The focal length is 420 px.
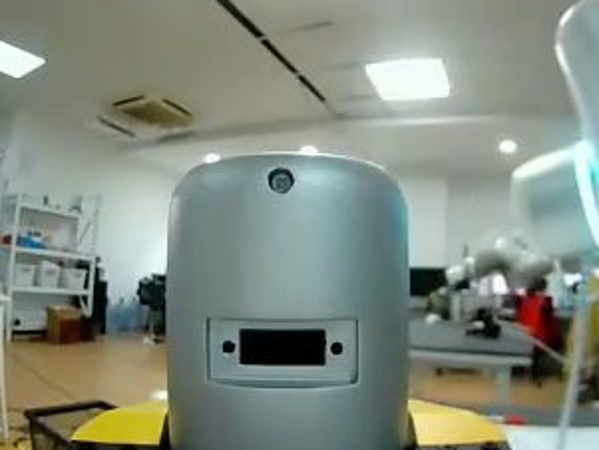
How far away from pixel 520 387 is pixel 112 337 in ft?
14.728

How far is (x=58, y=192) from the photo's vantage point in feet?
14.613

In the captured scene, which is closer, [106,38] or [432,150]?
[106,38]

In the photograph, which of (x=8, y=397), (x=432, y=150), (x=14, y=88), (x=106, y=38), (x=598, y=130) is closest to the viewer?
(x=598, y=130)

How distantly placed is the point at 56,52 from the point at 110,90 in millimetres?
813

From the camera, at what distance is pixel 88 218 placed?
4779 millimetres

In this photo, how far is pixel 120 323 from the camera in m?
4.946

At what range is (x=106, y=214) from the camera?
16.272 ft

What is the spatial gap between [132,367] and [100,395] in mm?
901

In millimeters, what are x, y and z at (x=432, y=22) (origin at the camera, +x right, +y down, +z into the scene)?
(897, -1356, 2504)

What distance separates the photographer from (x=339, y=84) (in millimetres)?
3533

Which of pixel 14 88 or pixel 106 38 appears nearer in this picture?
pixel 106 38

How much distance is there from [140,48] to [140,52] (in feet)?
0.224

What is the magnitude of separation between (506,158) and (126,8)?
4.244m

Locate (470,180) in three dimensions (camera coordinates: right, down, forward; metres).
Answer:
(2.088, -0.545, 4.837)

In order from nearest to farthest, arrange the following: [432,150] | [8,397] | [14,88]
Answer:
[8,397] → [14,88] → [432,150]

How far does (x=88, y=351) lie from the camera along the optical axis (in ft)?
12.187

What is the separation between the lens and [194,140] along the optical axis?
4951mm

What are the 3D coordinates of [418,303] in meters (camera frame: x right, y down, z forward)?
(1.370, 0.903, 4.654)

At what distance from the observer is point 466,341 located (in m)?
1.642

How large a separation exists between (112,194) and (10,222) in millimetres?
1430

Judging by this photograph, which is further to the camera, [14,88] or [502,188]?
[502,188]

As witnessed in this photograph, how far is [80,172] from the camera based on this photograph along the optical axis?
4.688 meters
